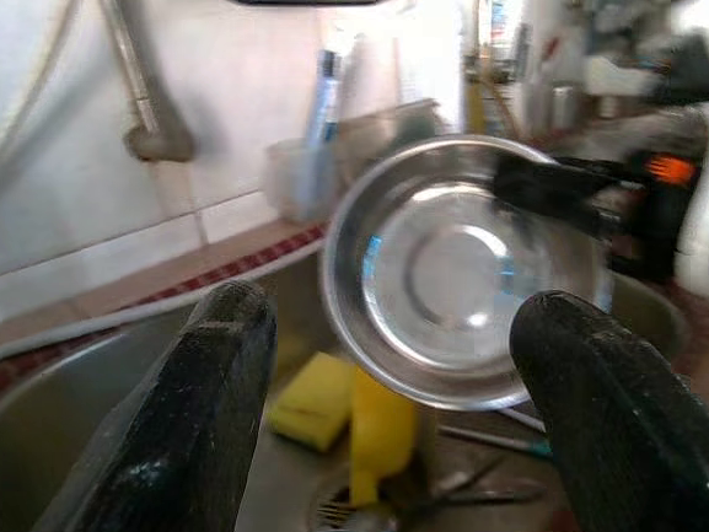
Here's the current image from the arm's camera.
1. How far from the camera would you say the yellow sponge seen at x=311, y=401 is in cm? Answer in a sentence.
The camera is separated from the yellow sponge seen at x=311, y=401 by 46.2 centimeters.
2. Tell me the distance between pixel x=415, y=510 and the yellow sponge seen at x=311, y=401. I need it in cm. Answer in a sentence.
Pixel x=415, y=510 and the yellow sponge seen at x=311, y=401 sit about 13.6 centimeters from each other.
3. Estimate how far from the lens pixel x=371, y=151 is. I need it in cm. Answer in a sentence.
Looking through the camera, pixel x=371, y=151 is about 50.4 centimeters away.
